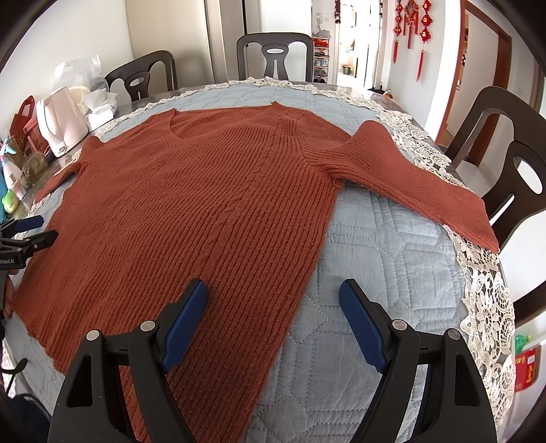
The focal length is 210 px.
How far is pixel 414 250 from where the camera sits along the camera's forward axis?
132 mm

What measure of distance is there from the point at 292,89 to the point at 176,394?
0.51 m

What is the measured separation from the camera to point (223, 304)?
0.359ft

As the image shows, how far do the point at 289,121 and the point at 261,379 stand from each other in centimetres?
25.5

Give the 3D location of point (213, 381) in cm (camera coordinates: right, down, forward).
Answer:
(-2.9, 7.7, 8.3)

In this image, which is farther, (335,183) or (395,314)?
(335,183)

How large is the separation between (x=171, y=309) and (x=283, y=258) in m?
0.07

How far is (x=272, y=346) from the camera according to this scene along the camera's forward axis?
96mm

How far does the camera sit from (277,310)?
0.350 ft

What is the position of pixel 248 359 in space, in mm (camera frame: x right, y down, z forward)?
(-11, 65, 91)

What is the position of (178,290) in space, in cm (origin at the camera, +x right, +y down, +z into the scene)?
(-5.5, 3.6, 11.4)

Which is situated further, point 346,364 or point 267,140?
point 267,140

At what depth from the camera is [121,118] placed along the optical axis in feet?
1.31

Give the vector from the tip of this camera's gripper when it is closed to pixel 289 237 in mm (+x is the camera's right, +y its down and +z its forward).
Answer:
(10, -32, 4)

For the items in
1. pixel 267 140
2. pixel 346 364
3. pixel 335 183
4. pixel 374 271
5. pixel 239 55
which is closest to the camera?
pixel 346 364

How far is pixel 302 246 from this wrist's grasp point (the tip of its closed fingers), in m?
0.03

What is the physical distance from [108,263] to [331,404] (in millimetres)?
172

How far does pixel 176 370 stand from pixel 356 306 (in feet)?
0.32

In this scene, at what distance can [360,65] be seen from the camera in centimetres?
290.0

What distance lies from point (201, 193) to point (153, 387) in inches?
5.64

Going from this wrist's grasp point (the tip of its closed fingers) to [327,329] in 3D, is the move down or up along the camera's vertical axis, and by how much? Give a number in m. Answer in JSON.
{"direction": "down", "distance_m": 0.019}

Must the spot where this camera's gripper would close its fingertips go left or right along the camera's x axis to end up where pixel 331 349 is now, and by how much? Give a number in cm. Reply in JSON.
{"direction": "right", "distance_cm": 3.1}

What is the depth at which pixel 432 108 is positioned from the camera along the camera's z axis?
137.4 cm

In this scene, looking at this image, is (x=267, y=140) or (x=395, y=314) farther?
(x=267, y=140)

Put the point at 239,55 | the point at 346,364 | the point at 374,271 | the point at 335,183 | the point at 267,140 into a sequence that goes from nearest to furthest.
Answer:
1. the point at 346,364
2. the point at 374,271
3. the point at 335,183
4. the point at 267,140
5. the point at 239,55

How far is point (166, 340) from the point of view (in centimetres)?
6.4

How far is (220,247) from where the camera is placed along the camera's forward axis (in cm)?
13.0
